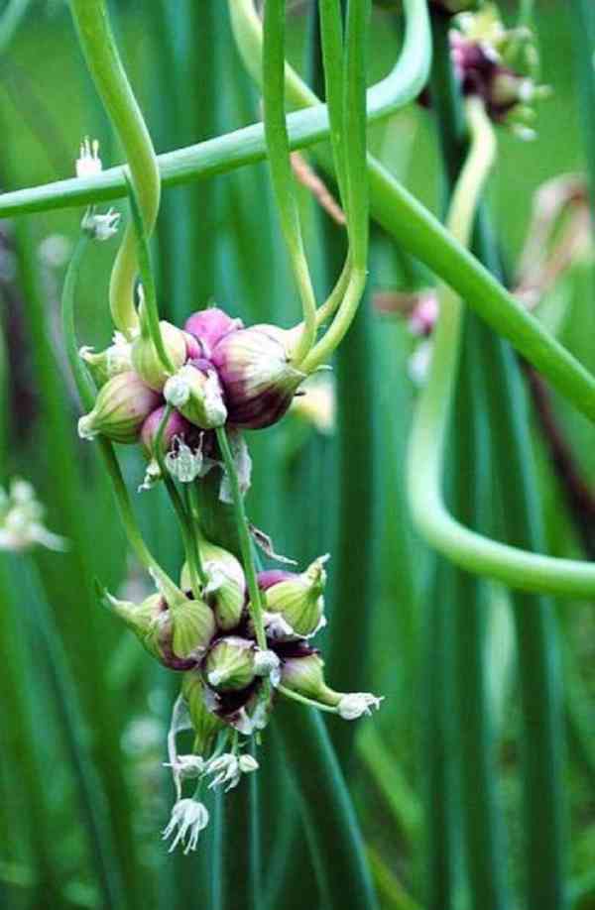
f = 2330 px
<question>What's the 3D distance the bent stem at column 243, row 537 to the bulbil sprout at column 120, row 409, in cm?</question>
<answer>Straight line: 3 centimeters.</answer>
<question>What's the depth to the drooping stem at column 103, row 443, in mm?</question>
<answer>Close to 436 millimeters.</answer>
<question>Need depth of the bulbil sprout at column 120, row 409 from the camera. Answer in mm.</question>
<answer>It's about 423 millimeters away.</answer>
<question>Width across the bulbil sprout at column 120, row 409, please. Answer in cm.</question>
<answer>Just about 1 centimeter.</answer>
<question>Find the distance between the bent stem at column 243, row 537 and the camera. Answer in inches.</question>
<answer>Around 16 inches.</answer>
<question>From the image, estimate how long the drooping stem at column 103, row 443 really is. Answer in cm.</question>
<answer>Maybe 7 centimeters.</answer>
